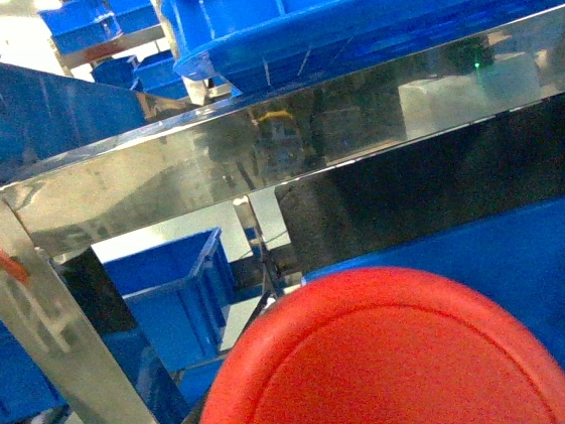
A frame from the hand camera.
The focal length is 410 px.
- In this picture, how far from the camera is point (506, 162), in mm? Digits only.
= 476
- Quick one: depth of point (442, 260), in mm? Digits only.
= 487
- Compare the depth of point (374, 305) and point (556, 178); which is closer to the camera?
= point (374, 305)
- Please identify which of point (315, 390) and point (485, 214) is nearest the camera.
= point (315, 390)
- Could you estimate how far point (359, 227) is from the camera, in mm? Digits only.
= 495
